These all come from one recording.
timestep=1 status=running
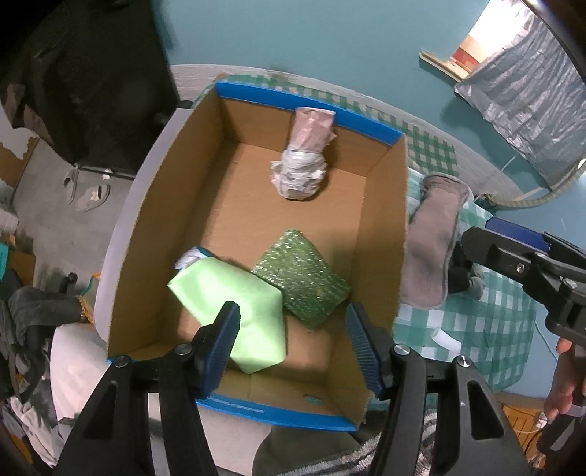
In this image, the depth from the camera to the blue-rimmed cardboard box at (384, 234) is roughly 215 mm.
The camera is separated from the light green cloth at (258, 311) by 222 mm.
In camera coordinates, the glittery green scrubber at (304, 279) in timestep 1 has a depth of 261 mm.
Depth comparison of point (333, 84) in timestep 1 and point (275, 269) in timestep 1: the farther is point (333, 84) in timestep 1.
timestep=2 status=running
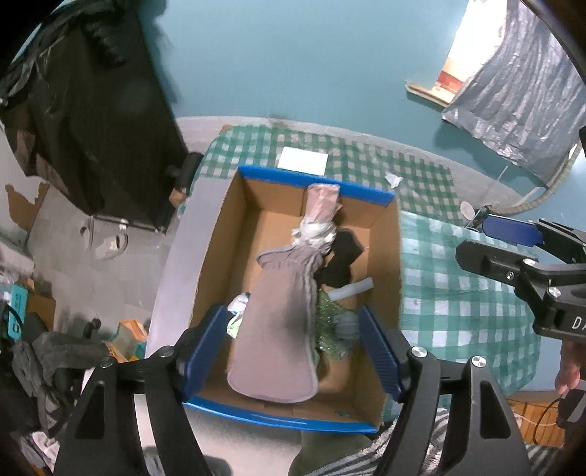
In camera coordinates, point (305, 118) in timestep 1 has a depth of 204 mm.
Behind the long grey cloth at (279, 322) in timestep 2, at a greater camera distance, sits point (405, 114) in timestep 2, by 472 mm.
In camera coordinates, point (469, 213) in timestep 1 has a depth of 340 mm.
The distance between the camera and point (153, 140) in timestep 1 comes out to 866 mm.
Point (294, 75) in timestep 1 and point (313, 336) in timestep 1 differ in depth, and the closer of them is point (313, 336) in timestep 1.
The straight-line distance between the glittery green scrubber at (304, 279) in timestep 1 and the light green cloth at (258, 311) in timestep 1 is 69 mm.
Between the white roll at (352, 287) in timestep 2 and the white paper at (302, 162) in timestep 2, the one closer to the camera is the white roll.
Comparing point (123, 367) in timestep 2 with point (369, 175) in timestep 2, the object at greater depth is point (369, 175) in timestep 2.
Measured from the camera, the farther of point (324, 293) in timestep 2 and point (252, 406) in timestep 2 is point (324, 293) in timestep 2.
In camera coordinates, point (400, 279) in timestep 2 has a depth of 238 mm.
